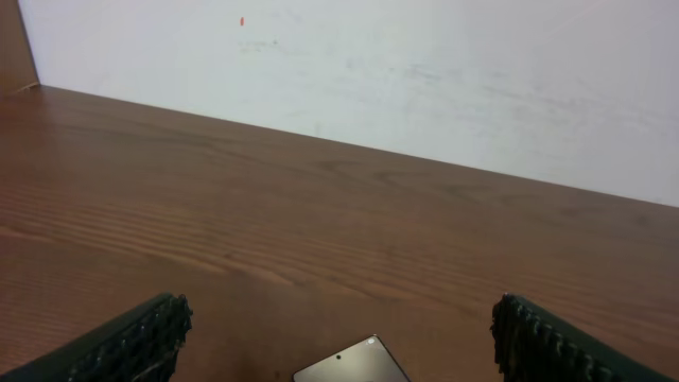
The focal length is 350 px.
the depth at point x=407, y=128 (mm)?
I'd say 602 mm.
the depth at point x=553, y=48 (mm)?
I'd say 527 mm.
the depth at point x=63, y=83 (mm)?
I'd say 588 mm.
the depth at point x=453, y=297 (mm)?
I'd say 343 mm.
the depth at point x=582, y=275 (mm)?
I'd say 412 mm.
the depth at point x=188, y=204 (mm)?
I'd say 390 mm.
